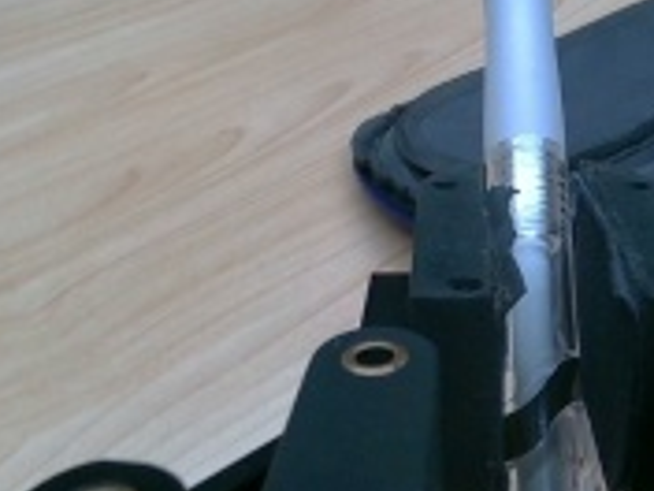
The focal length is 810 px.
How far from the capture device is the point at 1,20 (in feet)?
1.376

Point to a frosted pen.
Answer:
(522, 50)

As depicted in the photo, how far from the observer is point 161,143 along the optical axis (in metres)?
0.333

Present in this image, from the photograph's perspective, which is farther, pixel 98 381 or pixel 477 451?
pixel 98 381

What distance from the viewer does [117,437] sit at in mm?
244

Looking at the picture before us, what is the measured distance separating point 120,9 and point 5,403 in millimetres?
222

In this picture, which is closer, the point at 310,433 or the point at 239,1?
the point at 310,433

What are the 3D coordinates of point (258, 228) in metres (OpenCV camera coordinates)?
(-0.023, -0.006, 0.292)

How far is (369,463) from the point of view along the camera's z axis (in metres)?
0.060

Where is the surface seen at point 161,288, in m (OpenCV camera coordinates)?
(-0.053, 0.014, 0.280)

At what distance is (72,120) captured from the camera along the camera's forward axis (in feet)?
1.155

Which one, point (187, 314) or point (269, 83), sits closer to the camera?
point (187, 314)

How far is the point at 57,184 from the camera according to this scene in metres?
0.325

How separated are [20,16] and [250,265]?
222mm

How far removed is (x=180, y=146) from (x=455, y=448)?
0.265 metres

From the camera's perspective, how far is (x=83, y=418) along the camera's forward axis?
0.250m

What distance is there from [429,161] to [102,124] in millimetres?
151

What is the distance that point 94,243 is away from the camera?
0.981 feet
